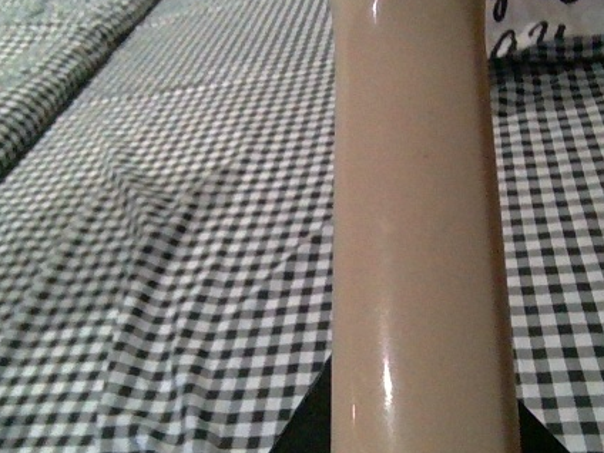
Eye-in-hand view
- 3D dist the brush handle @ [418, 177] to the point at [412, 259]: 1.2 cm
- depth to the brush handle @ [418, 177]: 7.7 cm
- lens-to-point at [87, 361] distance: 53.8 cm
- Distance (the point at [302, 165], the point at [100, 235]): 25.3 cm
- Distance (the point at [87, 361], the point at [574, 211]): 46.6 cm
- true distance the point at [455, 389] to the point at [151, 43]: 120.0 cm
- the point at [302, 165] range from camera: 68.7 cm
